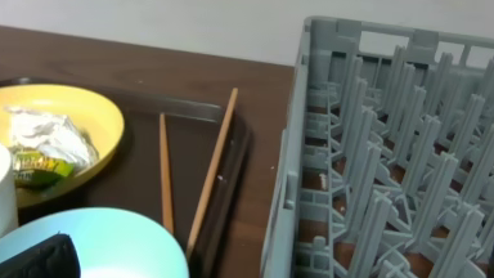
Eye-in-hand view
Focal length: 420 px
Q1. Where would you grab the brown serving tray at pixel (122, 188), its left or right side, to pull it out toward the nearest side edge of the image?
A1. Left

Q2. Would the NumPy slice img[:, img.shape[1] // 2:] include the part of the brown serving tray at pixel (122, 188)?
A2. No

